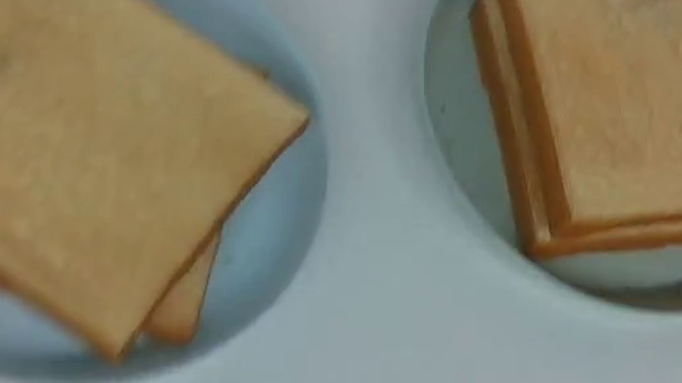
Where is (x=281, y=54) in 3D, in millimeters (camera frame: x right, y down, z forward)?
(-23, -53, 473)

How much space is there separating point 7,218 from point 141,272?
0.045 m

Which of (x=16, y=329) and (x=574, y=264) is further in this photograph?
(x=574, y=264)

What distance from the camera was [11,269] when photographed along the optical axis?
15.12 inches

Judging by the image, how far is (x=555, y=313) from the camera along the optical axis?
0.478m

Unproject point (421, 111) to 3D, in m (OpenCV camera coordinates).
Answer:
(0.034, -0.033, 0.499)

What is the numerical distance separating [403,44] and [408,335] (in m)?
0.130

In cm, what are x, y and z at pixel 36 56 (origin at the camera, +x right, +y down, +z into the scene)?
(-10.3, -4.5, 41.4)

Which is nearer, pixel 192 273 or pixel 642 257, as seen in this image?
pixel 192 273

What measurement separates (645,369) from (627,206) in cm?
7.3

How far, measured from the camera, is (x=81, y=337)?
39.1cm

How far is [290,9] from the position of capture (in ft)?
1.651

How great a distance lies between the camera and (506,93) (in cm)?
48.0

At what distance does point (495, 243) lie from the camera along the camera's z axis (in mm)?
473

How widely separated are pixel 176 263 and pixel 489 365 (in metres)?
0.135

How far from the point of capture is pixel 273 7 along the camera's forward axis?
19.74 inches

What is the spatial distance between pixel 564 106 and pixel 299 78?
0.103 m

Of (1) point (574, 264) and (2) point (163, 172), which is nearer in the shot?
(2) point (163, 172)

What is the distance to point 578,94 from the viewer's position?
46.6cm

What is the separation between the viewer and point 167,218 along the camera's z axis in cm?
40.5

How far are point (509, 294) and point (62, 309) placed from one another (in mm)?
181
